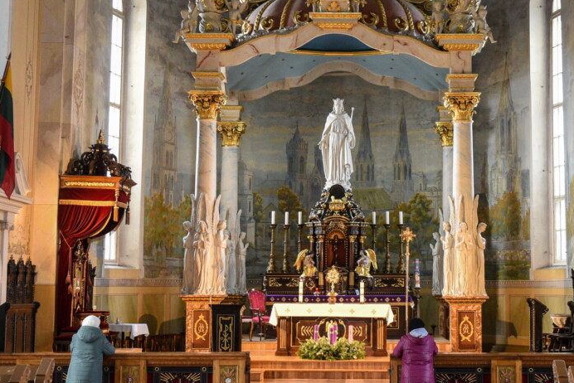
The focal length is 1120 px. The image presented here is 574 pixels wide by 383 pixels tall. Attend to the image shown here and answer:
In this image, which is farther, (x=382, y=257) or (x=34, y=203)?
(x=382, y=257)

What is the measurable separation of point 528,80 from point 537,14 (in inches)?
53.6

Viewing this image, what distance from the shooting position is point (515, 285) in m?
22.5

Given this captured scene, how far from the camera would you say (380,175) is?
25695 millimetres

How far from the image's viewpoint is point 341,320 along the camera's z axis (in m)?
19.0

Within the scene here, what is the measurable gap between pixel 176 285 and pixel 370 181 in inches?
205

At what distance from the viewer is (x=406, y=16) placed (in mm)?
18615

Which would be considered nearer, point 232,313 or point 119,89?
point 232,313

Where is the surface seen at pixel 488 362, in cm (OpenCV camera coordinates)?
(239, 203, 1336)

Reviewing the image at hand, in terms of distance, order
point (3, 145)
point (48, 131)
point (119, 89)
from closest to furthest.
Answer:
1. point (3, 145)
2. point (48, 131)
3. point (119, 89)

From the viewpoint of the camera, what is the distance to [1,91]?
15415 millimetres

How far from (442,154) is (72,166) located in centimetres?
913

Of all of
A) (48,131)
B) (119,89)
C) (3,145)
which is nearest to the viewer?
(3,145)

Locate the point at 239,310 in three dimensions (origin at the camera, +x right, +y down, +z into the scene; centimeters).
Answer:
(-73, 183, 1751)

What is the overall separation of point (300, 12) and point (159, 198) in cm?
638

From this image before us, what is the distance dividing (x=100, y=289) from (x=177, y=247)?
3.31 m

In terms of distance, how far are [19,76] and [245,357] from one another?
6567mm

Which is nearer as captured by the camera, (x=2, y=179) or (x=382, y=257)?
(x=2, y=179)

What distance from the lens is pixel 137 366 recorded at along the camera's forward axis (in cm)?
1332

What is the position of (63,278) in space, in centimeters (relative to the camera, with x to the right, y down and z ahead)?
(-354, 138, 1814)

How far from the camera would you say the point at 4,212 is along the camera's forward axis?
16620 mm

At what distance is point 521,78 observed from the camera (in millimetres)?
22866

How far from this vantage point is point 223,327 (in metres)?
17.5
